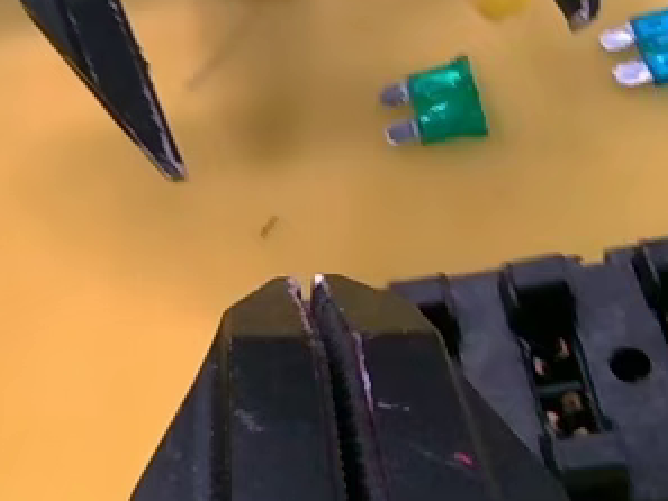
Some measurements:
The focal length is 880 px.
Query: For this image, determine the depth of the point at x=507, y=405. No need to be exact. Reply in plain English.
Result: The estimated depth of the point at x=507, y=405 from the camera is 12 cm.
Query: Has the point at x=223, y=3 got more than 50 cm of space between it and the camera? Write 1 for yes and 0 for no.
Result: 0
Query: Okay, the point at x=637, y=412 versus the point at x=414, y=322: which one's closer to the camera? Reply in plain English.
Result: Of the point at x=637, y=412 and the point at x=414, y=322, the camera is closer to the point at x=414, y=322.
Query: depth from camera for the point at x=448, y=387
No need to be exact. Reply in plain English.
Result: Looking through the camera, the point at x=448, y=387 is about 8 cm away.
Query: what depth is the point at x=457, y=297 at
No need to be exact. Reply in plain English.
Result: From where the picture was taken, the point at x=457, y=297 is about 12 cm away.
